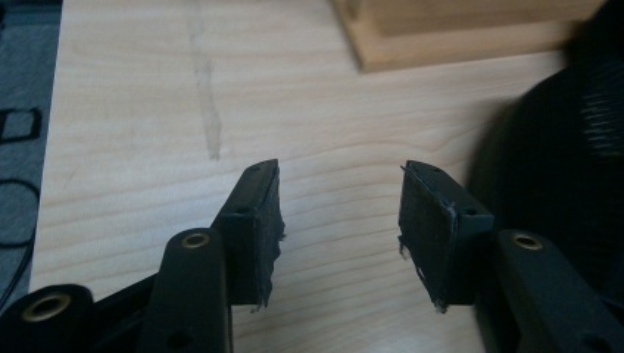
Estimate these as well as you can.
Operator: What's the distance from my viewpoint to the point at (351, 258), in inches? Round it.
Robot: 6 inches
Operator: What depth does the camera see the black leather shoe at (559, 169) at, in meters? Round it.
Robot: 0.14 meters
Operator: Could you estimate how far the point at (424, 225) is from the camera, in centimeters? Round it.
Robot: 9 centimeters
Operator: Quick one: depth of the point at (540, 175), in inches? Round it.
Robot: 6 inches
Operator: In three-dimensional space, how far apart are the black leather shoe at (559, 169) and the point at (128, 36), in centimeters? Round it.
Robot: 25 centimeters
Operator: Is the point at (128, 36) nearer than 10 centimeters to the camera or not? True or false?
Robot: False
